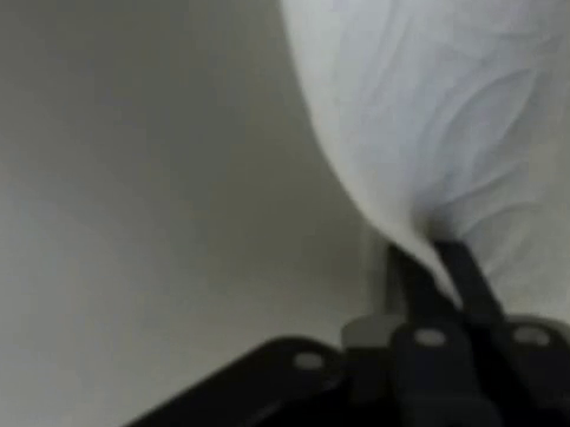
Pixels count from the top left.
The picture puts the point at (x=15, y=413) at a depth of 170 millimeters.
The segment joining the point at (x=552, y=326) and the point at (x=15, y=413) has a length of 103 millimeters.
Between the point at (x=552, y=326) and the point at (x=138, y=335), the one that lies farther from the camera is the point at (x=138, y=335).
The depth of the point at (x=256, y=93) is 150 millimeters.
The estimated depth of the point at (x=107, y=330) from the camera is 165 millimeters.
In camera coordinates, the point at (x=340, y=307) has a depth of 172 millimeters.
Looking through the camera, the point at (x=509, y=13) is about 150 millimeters away.
